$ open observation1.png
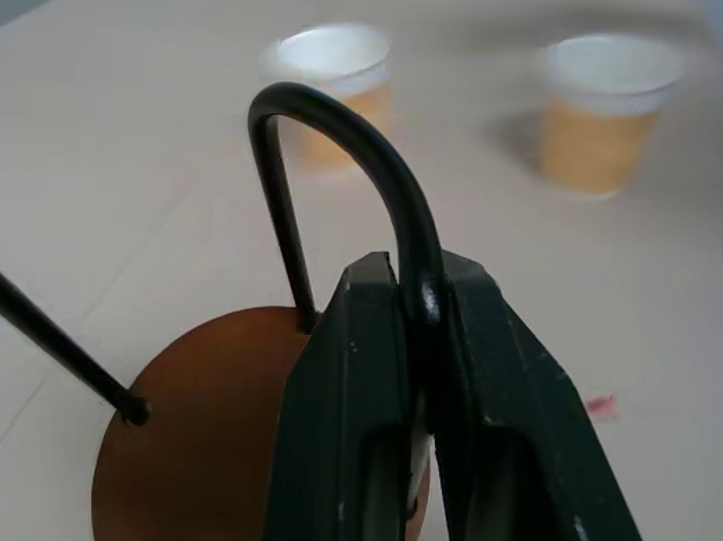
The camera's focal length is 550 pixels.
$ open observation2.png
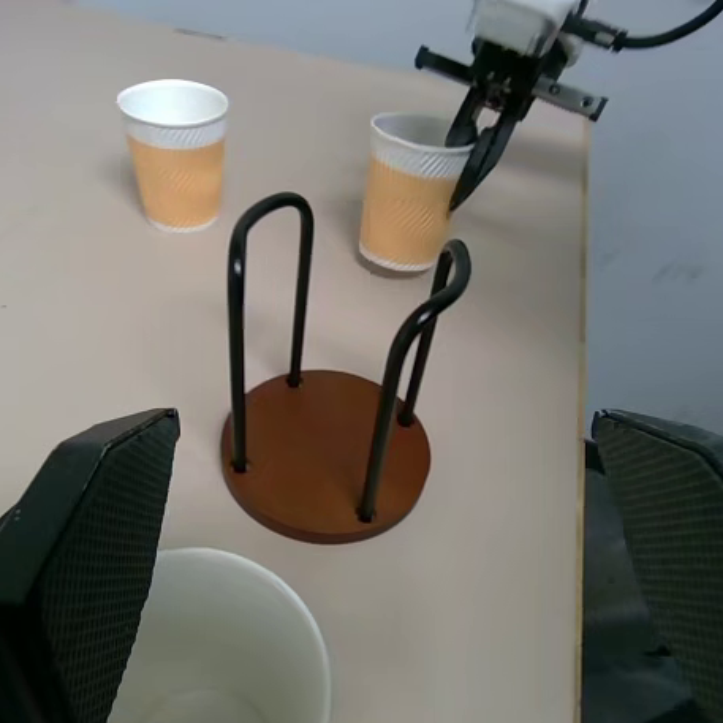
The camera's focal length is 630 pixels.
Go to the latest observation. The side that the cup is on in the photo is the left.
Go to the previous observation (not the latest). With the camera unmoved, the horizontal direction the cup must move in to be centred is left.
